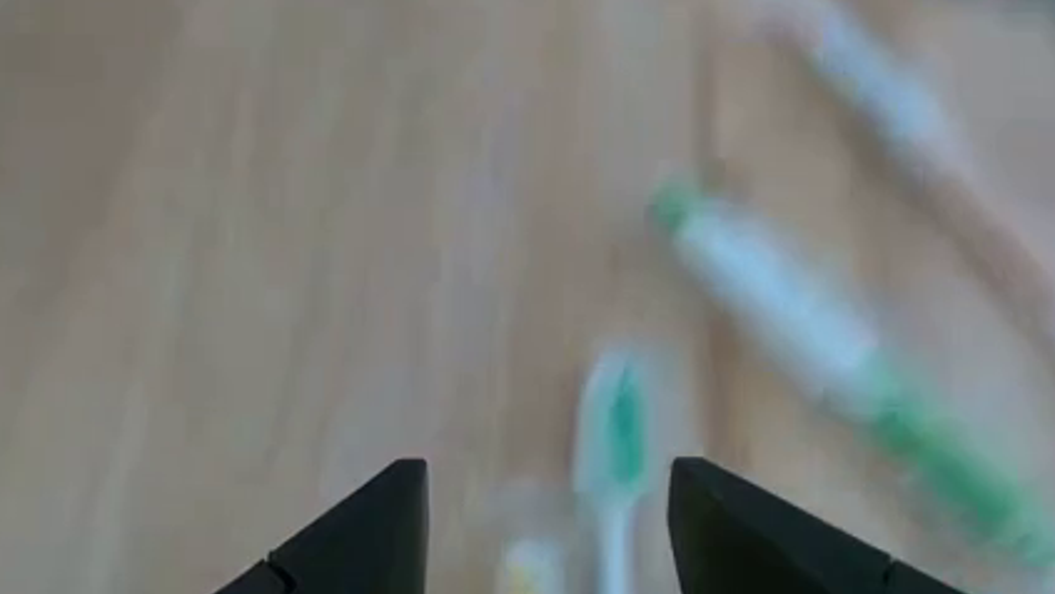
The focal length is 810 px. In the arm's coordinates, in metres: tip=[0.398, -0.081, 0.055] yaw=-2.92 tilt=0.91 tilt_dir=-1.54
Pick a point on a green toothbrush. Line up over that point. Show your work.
Green toothbrush: at (617, 465)
Where the gripper would land: (454, 587)
Gap right in the picture ≈ 0.036 m
Gap up in the picture ≈ 0.028 m
Picture right, in the arm's axes = (cos(yaw), sin(yaw)) = (cos(-2.92), sin(-2.92)) = (-0.976, -0.220)
Picture up, in the arm's axes = (-sin(yaw), cos(yaw)) = (0.220, -0.976)
Move = gap right × picture right + gap up × picture up = 0.036 × (-0.976, -0.220) + 0.028 × (0.220, -0.976) = (-0.029, -0.035) m
New position = tip + move = (0.398, -0.081) + (-0.029, -0.035) = (0.369, -0.116) m
Length of the move = √((-0.029)² + (-0.035)²) = 0.045 m
Lined up already (within 0.02 m)? 0.045 ≥ 0.02, so no
